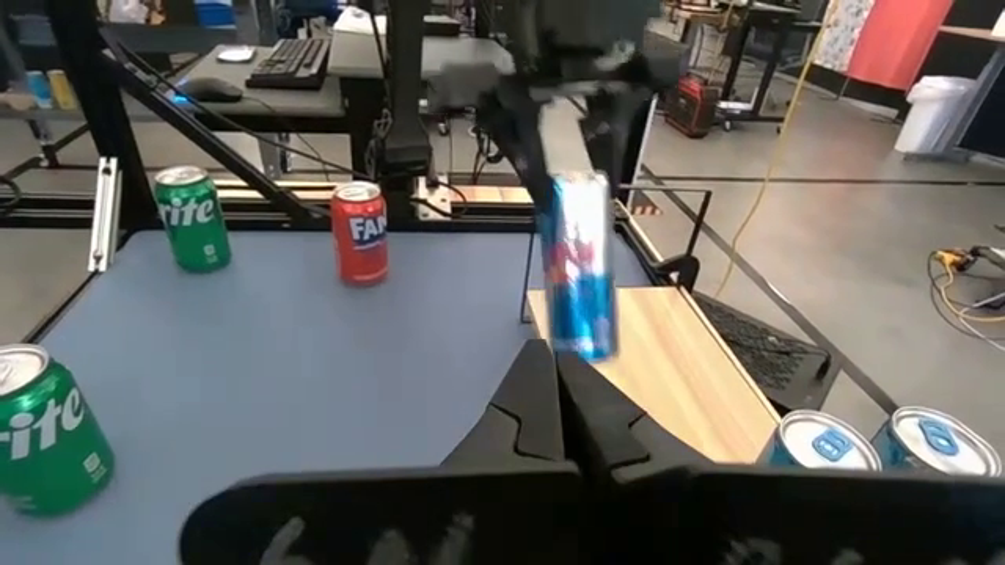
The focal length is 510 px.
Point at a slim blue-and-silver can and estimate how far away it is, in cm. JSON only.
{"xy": [577, 222], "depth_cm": 35.0}
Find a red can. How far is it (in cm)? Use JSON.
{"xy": [357, 201], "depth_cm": 59.9}
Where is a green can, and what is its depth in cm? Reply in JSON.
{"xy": [57, 460], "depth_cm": 35.7}
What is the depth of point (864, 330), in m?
1.92
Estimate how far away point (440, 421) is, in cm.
49.7
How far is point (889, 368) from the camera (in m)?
1.75
